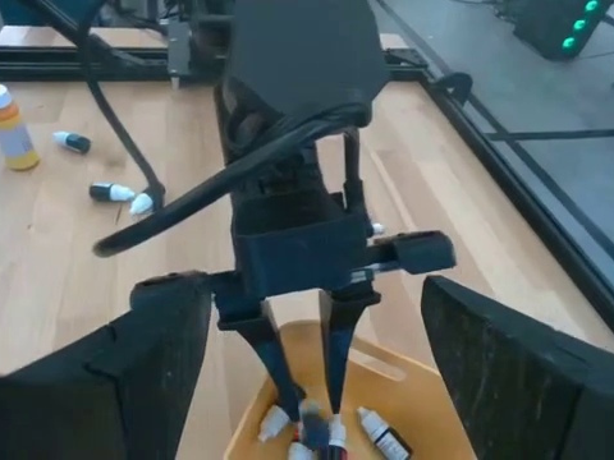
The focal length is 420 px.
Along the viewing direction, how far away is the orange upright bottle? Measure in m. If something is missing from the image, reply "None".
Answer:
0.41 m
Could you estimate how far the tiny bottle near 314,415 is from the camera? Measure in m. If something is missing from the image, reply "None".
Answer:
0.32 m
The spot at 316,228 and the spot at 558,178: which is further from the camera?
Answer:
The spot at 558,178
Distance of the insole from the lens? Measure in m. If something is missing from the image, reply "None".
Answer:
None
